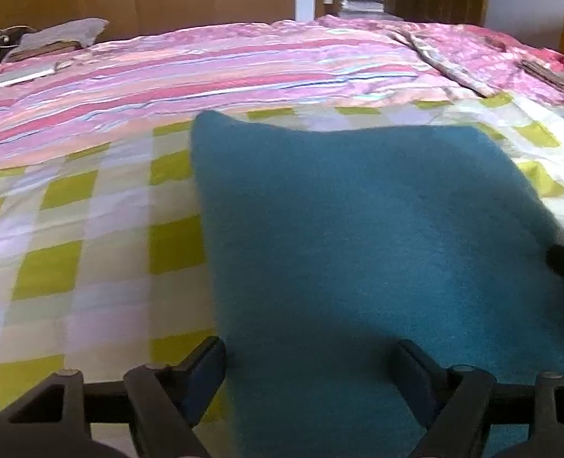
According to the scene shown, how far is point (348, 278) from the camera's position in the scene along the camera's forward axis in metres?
0.165

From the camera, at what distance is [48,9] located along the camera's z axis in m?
1.615

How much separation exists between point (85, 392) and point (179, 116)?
1.484 feet

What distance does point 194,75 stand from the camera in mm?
632

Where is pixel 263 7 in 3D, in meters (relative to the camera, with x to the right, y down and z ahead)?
(-0.113, -1.162, 1.932)

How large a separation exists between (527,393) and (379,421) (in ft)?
0.202

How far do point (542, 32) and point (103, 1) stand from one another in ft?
7.391

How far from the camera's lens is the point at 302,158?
0.224m

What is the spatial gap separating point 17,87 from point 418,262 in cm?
94.5

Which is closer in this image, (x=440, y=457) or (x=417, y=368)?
(x=440, y=457)

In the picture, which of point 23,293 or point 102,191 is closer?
point 23,293

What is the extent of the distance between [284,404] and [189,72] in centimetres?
63.5

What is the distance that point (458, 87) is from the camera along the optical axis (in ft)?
1.928

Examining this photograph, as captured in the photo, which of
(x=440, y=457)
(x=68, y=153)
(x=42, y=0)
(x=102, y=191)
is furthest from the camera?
(x=42, y=0)

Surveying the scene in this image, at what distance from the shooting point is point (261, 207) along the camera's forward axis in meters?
0.198

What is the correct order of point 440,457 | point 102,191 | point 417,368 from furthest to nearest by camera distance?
point 102,191 > point 417,368 > point 440,457

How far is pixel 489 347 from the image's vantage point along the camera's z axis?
146 millimetres

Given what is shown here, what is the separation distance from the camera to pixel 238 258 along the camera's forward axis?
0.177 metres

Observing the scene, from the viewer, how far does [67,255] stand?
28.4cm

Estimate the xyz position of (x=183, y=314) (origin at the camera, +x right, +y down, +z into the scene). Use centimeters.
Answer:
(-6.0, 5.1, 23.7)

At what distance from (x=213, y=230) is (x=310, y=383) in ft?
0.288

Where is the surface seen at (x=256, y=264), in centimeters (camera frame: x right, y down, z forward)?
(-1.1, 1.5, 17.4)

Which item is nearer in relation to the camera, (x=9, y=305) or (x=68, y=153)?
(x=9, y=305)
